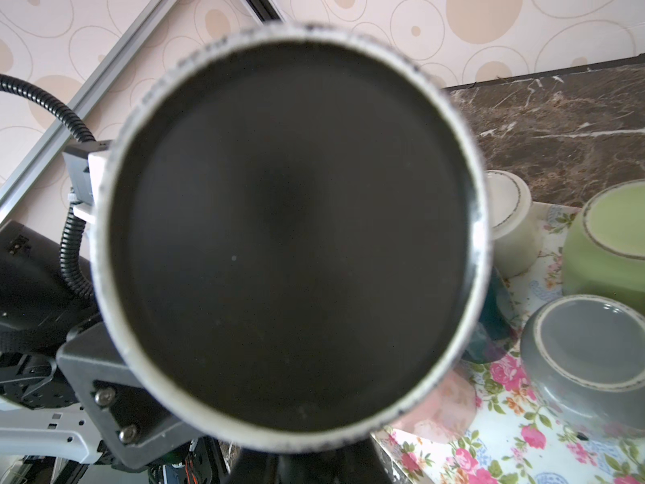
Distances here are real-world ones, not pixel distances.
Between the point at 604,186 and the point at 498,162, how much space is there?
111 mm

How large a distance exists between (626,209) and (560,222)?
4.92 inches

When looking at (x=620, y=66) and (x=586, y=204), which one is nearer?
(x=586, y=204)

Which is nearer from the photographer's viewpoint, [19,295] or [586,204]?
[19,295]

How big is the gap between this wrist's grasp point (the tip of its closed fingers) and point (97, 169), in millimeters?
134

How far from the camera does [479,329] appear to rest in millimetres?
230

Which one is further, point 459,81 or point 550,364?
point 459,81

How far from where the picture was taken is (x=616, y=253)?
17.8 cm

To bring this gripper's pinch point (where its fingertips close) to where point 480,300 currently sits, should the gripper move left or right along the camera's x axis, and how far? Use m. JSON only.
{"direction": "right", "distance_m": 0.043}

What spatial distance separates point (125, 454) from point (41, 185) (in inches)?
24.19

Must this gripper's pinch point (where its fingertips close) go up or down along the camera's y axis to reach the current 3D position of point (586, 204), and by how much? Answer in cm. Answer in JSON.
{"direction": "up", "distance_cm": 7.5}

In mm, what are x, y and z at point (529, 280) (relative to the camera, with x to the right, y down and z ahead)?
(212, 37, 290)

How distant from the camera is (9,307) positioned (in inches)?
5.95

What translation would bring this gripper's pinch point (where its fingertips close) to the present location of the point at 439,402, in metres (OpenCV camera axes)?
(0.095, 0.066, 0.120)

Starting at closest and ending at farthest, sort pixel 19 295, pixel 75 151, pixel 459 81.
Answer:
pixel 75 151
pixel 19 295
pixel 459 81

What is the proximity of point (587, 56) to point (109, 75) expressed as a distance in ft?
2.568

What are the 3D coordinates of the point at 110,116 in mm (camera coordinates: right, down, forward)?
(-435, -240, 528)

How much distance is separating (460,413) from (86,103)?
72.7 centimetres

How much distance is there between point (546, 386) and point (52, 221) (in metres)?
0.766

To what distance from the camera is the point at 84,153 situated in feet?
0.406

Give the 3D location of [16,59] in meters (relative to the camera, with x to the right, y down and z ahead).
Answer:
(-0.526, -0.294, 0.434)

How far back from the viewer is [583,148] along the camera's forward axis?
1.059 feet

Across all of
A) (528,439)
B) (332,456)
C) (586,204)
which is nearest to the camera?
(332,456)

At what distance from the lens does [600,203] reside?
19.5 centimetres

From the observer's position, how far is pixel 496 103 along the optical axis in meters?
0.430

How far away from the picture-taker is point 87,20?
1.550 feet

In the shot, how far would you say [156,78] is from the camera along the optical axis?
55.6cm
